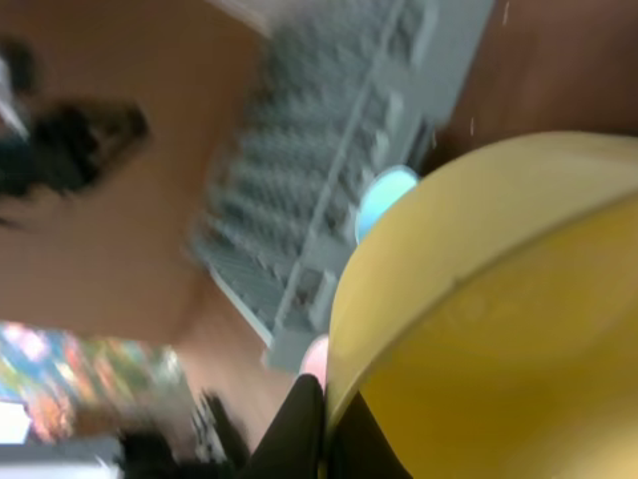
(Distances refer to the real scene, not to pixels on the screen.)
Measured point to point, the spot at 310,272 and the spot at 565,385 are two hundred ninety-six millimetres apart.
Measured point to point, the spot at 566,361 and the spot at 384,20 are four hundred ninety-one millimetres apart.
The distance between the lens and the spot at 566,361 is one hundred forty-nine millimetres.
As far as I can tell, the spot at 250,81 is eight hundred fifty millimetres from the camera.
